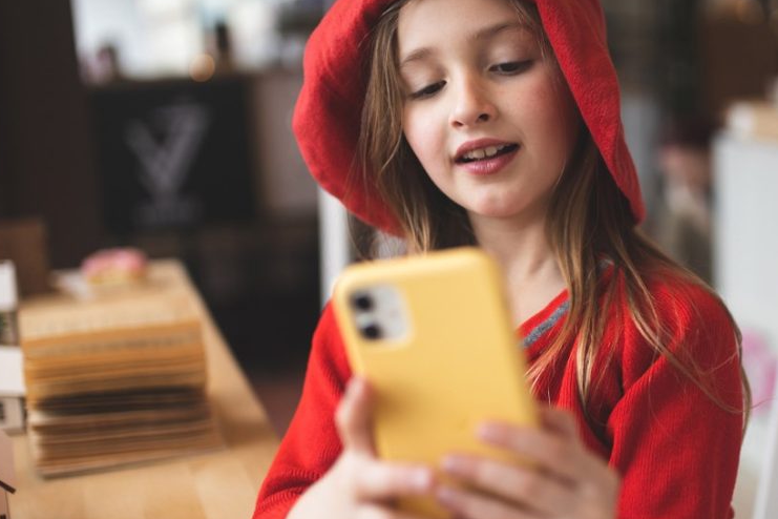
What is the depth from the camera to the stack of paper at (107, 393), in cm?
130.9
